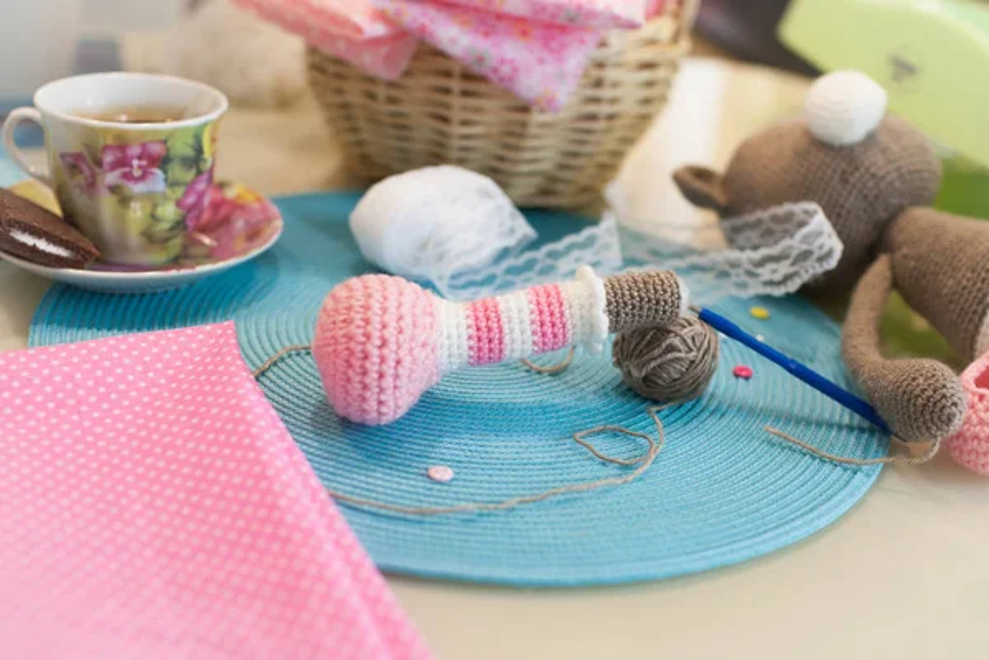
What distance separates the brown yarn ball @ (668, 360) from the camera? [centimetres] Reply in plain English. The brown yarn ball @ (668, 360) appears at a camera distance of 56.7 centimetres.
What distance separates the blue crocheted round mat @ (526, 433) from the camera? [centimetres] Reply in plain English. The blue crocheted round mat @ (526, 433) appears at a camera distance of 55.6 centimetres.
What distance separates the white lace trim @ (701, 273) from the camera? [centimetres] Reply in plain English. The white lace trim @ (701, 273) appears at a camera distance of 70.7 centimetres.
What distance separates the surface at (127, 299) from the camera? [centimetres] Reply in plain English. The surface at (127, 299) appears at a camera distance of 61.5 centimetres.
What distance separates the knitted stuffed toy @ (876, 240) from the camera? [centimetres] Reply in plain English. The knitted stuffed toy @ (876, 240) appears at a camera distance of 67.3 centimetres.
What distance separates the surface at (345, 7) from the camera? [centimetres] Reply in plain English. The surface at (345, 7) appears at a camera distance of 66.5 centimetres.
